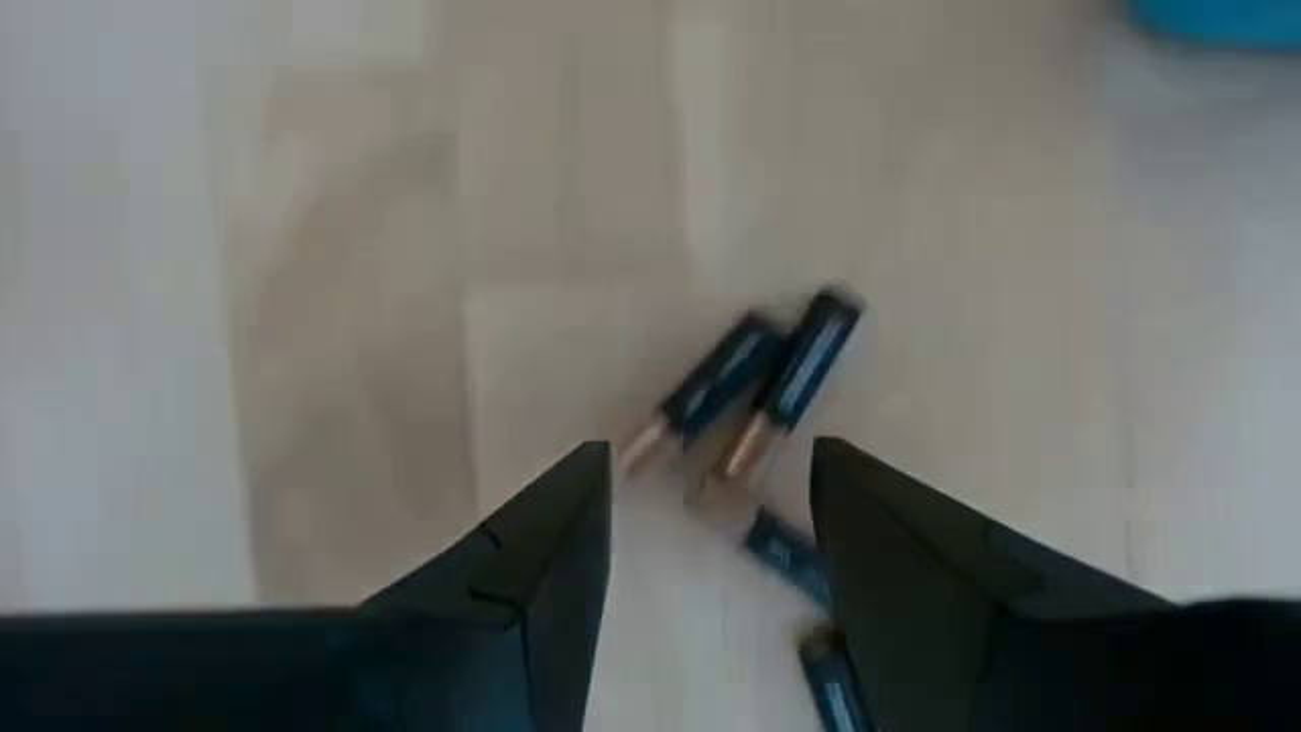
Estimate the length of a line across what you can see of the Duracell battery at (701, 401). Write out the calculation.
Actual span ≈ 4.1 cm
Opposite edges: (640, 467), (774, 325)
Span in pixels = √((774 − 640)² + (467 − 325)²) = 195 px
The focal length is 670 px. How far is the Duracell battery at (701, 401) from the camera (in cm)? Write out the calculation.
Depth = focal length × actual span / span in pixels = 670 × 4.1 / 195 = 14.1 cm
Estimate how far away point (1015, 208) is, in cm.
14.2
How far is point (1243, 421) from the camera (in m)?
0.146
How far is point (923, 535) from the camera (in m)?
0.072
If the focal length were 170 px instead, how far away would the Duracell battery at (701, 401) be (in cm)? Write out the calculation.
Depth = focal length × actual span / span in pixels = 170 × 4.1 / 195 = 3.6 cm
